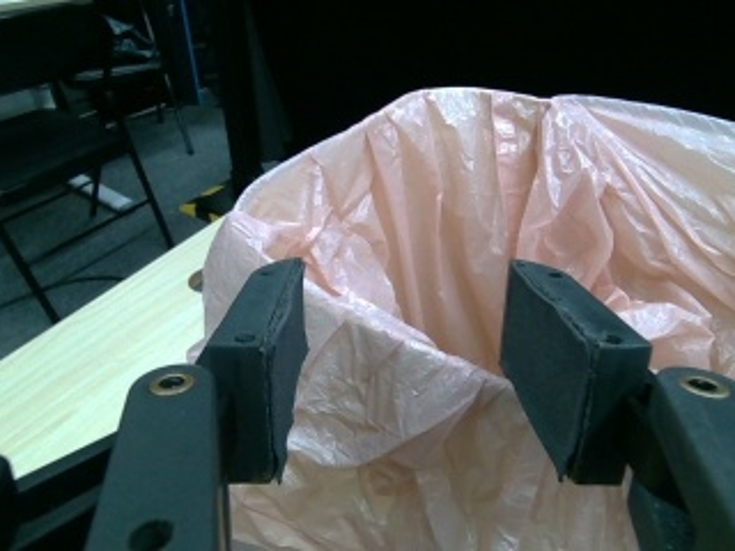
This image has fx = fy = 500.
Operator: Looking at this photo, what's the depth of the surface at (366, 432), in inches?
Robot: about 4.5 inches
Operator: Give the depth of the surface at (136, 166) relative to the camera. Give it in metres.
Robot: about 1.497 metres
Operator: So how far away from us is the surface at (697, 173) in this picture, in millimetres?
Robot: about 194 millimetres
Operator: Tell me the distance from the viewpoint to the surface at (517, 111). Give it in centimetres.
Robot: about 23.4 centimetres
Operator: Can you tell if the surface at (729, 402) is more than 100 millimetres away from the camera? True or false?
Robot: false
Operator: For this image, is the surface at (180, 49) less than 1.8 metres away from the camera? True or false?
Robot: false
